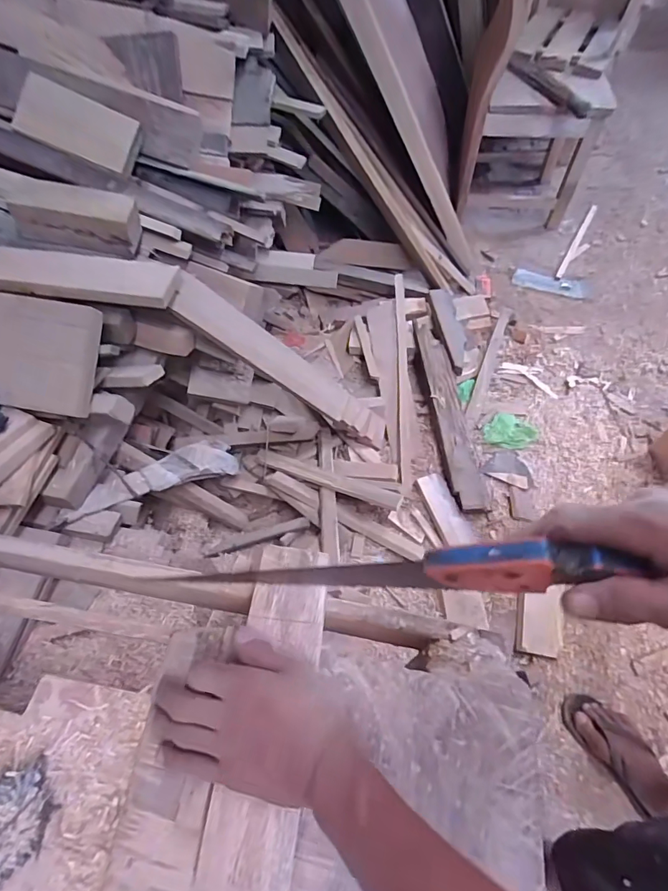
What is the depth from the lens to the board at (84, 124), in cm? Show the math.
Edges: (18, 98), (138, 152)
Physical size parallel to the image plane ~ 26.5 cm
Apparent size = sqrt((138 - 18)**2 + (152 - 98)**2) = 132 px
Focal length ~ 460 px
Depth = focal length * physical size / apparent size = 460 * 26.5 / 132 = 92.3 cm
